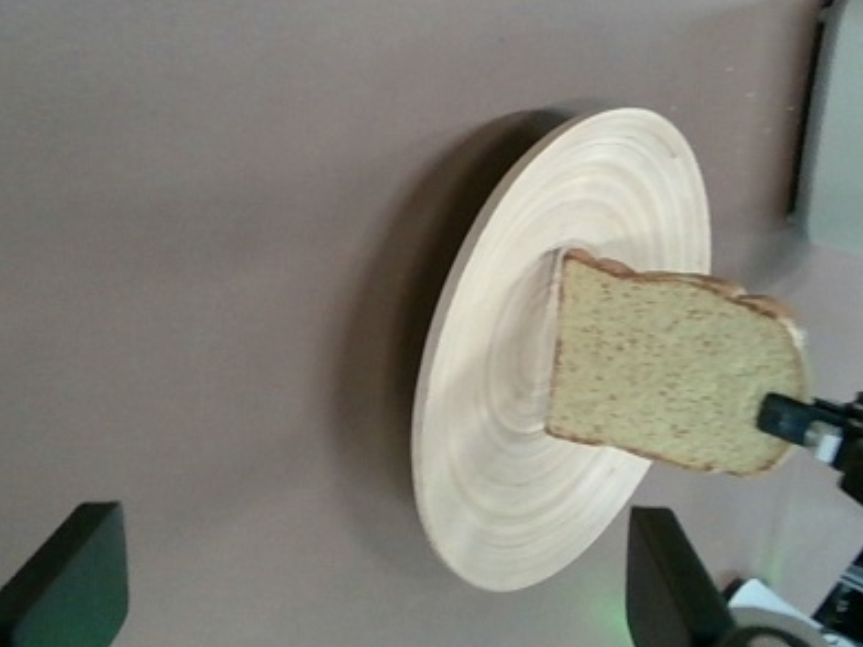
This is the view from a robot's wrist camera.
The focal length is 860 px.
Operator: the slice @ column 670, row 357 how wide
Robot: ~5.6 inches.
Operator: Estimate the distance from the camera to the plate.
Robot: ~20.7 inches.
